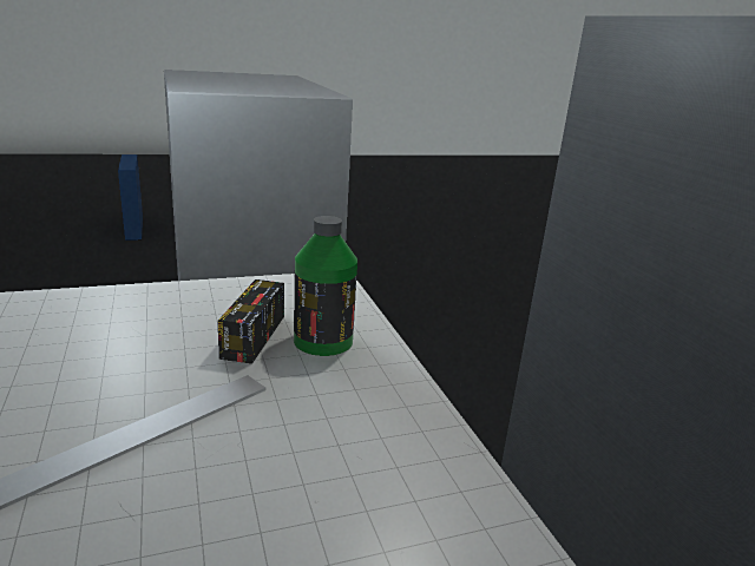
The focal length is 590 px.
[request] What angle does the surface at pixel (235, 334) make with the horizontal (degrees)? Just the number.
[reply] 90
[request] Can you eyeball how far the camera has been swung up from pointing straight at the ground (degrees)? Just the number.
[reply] 67
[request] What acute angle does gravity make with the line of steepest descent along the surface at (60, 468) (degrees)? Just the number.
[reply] 90
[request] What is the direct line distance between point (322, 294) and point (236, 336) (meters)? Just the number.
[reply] 0.099
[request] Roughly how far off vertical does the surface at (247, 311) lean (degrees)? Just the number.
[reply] 90
